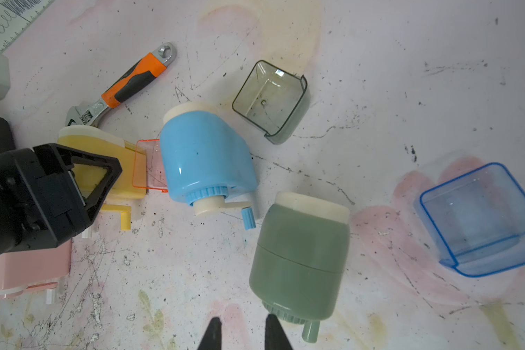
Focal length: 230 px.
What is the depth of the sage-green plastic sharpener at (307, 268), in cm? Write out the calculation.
Physical size: about 5.4 cm
Endpoints: (254, 255), (341, 277)
Apparent size = sqrt((341 - 254)^2 + (277 - 255)^2) = 90 px
Distance = focal length * physical size / apparent size = 230 * 5.4 / 90 = 13.8 cm
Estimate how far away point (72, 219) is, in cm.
17.5
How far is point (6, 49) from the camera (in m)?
0.49
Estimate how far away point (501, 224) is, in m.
0.17
